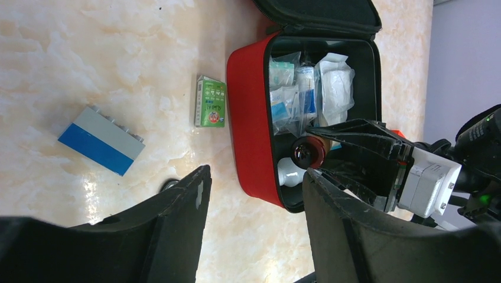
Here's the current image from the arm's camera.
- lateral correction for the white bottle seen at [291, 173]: 5.4 centimeters to the right
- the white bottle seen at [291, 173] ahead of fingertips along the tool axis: 12.6 centimeters
